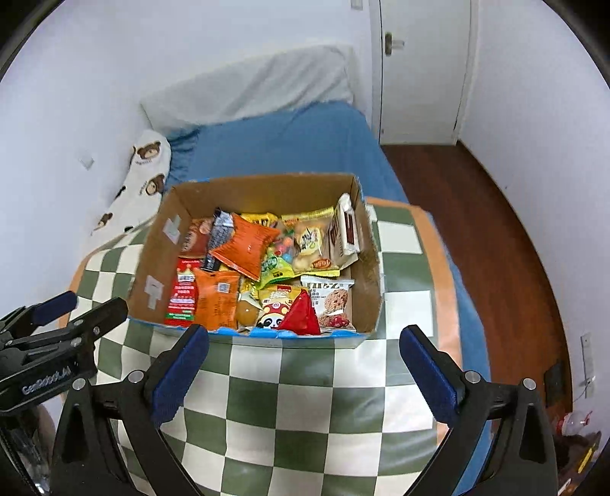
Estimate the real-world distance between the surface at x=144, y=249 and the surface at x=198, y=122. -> 59 inches
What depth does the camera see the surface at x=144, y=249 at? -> 12 inches
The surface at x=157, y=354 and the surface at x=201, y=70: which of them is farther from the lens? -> the surface at x=201, y=70
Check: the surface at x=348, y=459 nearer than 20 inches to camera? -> yes
